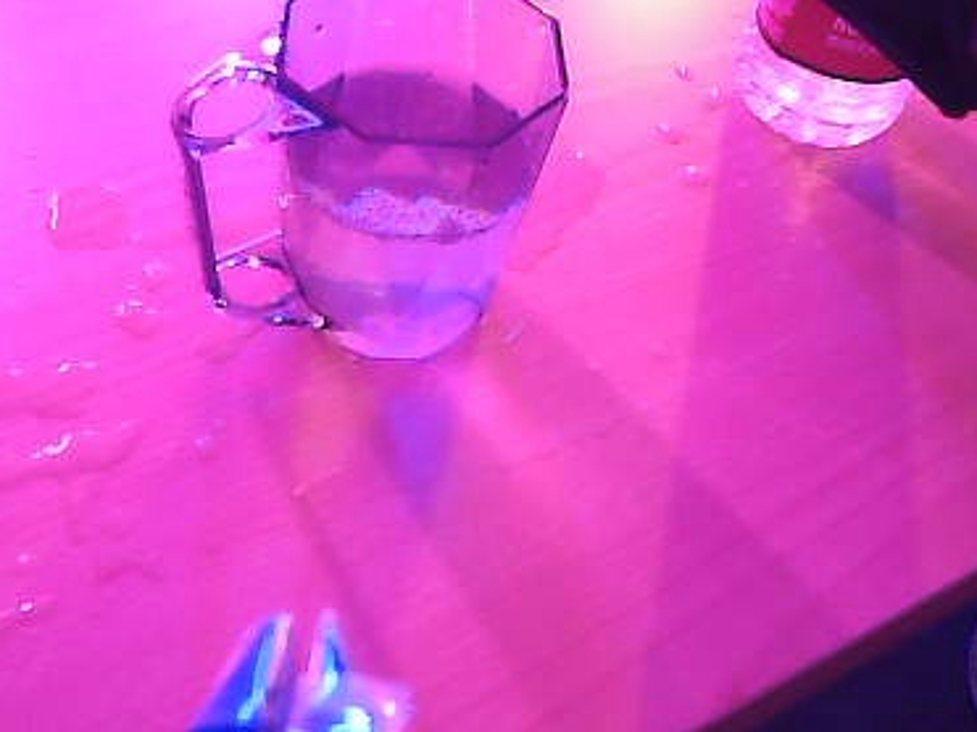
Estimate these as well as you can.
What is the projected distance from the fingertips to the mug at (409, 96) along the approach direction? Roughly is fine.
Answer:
Approximately 28 cm.
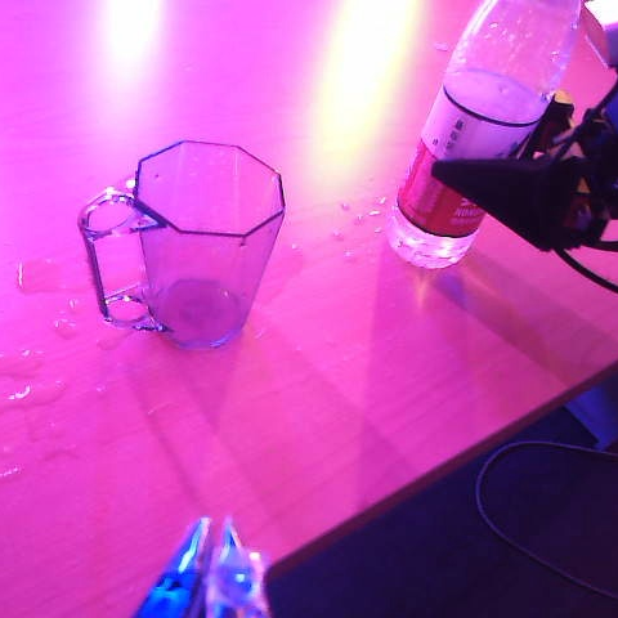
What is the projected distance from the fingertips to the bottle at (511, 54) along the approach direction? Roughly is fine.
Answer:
Approximately 30 cm.
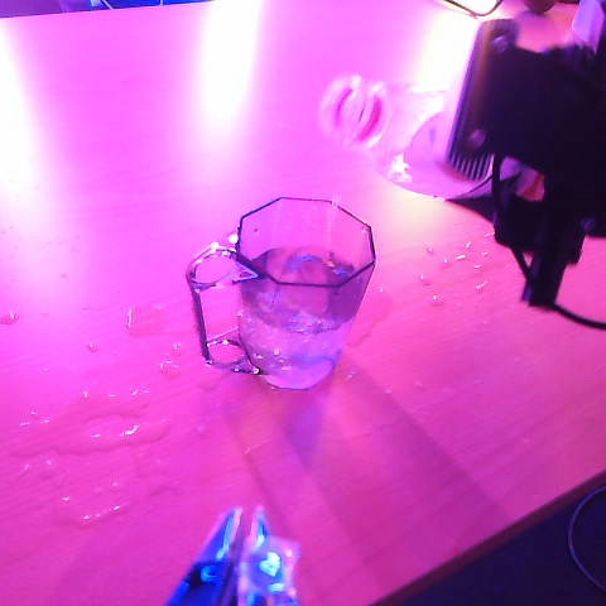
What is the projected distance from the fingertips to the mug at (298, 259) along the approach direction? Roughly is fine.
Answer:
Approximately 27 cm.
